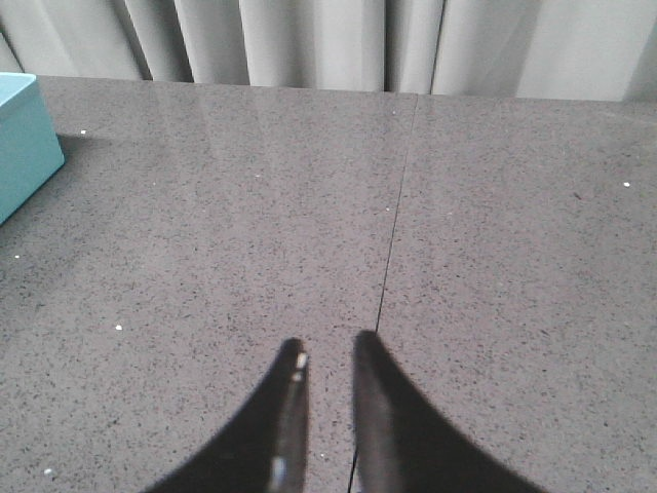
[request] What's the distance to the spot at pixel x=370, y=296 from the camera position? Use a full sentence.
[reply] The depth of the spot at pixel x=370, y=296 is 41.5 centimetres.
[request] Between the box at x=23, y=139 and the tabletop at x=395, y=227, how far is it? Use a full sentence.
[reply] The distance from the tabletop at x=395, y=227 to the box at x=23, y=139 is 38.0 centimetres.
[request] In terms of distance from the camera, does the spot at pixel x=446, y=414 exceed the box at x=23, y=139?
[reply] No
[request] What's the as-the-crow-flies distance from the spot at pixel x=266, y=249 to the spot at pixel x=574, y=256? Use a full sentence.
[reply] A string stretched from the spot at pixel x=266, y=249 to the spot at pixel x=574, y=256 would measure 26.8 centimetres.
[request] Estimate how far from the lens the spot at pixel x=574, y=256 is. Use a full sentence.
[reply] Seen from the camera, the spot at pixel x=574, y=256 lies at a depth of 43.4 centimetres.
